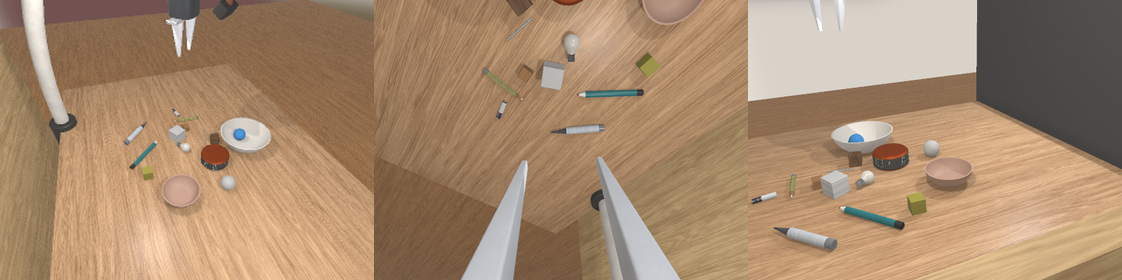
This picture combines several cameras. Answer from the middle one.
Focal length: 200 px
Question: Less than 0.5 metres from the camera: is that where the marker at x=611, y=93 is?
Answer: Yes.

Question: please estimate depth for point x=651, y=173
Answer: 0.714 metres.

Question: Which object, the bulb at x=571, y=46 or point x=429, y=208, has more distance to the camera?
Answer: Point x=429, y=208.

